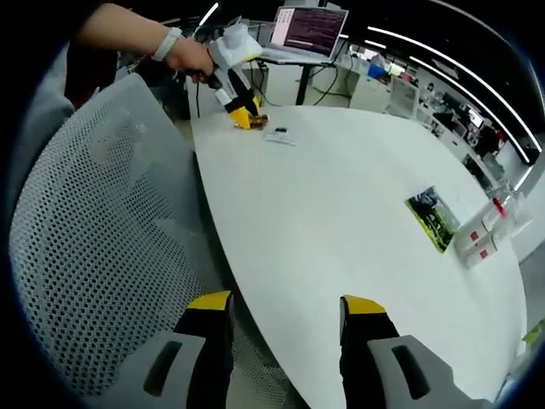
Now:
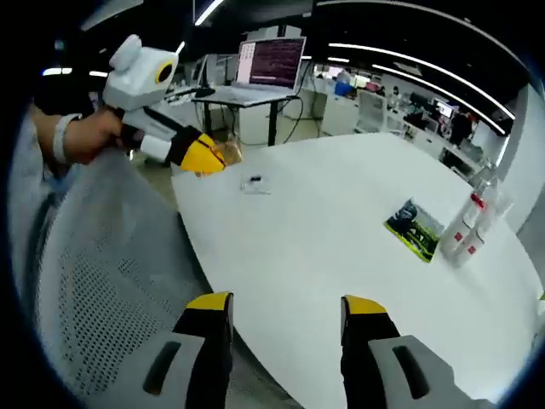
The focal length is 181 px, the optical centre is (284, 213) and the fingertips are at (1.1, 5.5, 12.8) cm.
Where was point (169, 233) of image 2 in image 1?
[182, 173]
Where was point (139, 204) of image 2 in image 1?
[154, 136]
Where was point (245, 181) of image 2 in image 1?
[270, 131]
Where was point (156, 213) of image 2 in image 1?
[171, 150]
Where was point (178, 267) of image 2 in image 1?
[186, 212]
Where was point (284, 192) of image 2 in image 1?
[310, 148]
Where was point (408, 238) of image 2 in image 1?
[426, 222]
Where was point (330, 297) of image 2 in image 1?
[339, 276]
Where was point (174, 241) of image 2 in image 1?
[186, 183]
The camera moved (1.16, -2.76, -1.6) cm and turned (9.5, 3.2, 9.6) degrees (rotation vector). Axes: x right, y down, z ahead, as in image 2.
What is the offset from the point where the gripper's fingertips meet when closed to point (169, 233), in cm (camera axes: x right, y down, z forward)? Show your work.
In image 1: (182, 173)
Lens distortion: too large to triangulate
Depth ≈ 22.6 cm
Right of the camera ≈ -16.8 cm
Down from the camera ≈ 2.9 cm
Offset = (right, down, depth) − fingertips = (-16.8, 2.9, 22.6) − (1.1, 5.5, 12.8) = (-17.9, -2.6, 9.8) cm
Would the fingertips close on that exact spot? no
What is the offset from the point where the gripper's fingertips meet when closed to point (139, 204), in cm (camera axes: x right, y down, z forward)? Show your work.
In image 1: (154, 136)
Lens distortion: too large to triangulate
Depth ≈ 17.8 cm
Right of the camera ≈ -18.8 cm
Down from the camera ≈ -1.2 cm
Offset = (right, down, depth) − fingertips = (-18.8, -1.2, 17.8) − (1.1, 5.5, 12.8) = (-19.9, -6.7, 5.0) cm
Would the fingertips close on that exact spot? no
